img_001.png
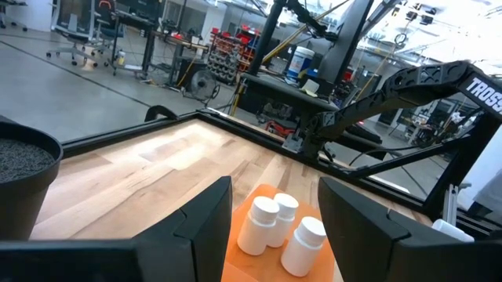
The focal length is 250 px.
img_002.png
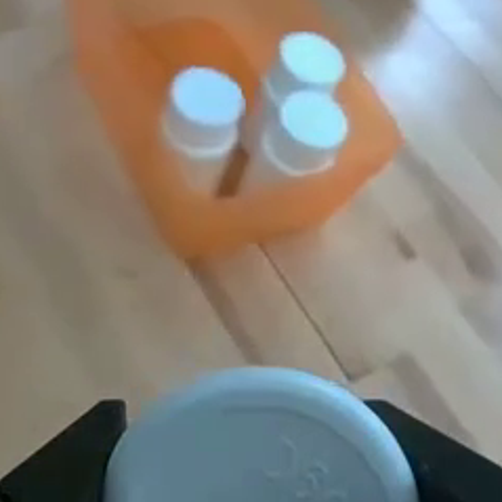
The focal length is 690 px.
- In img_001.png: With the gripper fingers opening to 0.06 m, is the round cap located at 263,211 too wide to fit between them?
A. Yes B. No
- B. No
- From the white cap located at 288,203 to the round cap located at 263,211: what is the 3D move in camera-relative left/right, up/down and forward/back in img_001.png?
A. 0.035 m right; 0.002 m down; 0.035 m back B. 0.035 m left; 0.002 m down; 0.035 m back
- B. 0.035 m left; 0.002 m down; 0.035 m back
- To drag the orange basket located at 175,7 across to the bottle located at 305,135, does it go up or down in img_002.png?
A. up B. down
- B. down
